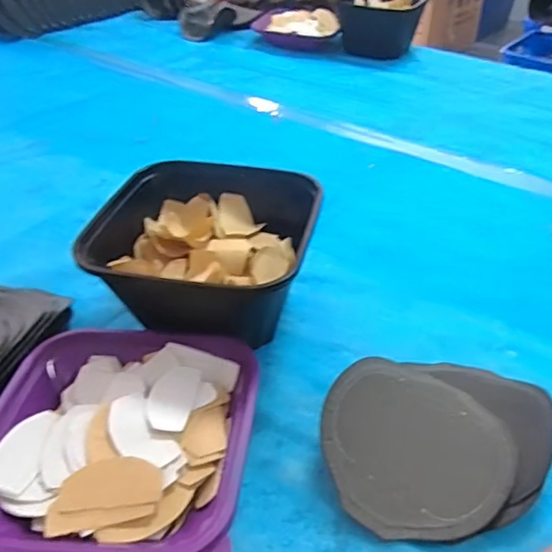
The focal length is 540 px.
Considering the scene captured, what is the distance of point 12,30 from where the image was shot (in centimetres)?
122.2

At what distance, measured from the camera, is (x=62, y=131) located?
869mm

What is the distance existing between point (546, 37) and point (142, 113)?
7.370 ft

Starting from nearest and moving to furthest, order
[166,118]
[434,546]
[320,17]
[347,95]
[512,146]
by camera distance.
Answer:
1. [434,546]
2. [512,146]
3. [166,118]
4. [347,95]
5. [320,17]

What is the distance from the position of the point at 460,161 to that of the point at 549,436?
49.5 cm

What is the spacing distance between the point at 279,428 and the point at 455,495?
13.9cm

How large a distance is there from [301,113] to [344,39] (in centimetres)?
34.7

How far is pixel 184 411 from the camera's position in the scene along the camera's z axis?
403 mm

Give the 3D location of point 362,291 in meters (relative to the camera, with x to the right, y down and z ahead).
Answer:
(0.090, 0.017, 0.553)

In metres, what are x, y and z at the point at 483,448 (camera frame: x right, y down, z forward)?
(0.151, 0.125, 0.378)

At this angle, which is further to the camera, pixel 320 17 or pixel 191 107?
pixel 320 17

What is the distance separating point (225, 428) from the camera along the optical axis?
39.6 cm

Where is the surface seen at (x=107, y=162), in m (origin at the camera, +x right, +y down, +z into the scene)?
(-0.233, -0.157, 0.791)

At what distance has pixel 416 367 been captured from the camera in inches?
17.29

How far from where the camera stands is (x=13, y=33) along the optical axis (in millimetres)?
1224

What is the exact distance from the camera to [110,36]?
1.25 m

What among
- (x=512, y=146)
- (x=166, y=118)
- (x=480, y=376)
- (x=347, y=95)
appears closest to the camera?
(x=480, y=376)

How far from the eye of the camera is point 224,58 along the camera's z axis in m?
1.15

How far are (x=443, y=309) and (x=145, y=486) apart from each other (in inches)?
12.69

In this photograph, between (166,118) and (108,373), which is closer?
(108,373)

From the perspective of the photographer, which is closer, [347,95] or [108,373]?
[108,373]

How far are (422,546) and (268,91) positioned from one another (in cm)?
83.6

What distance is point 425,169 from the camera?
0.75 metres
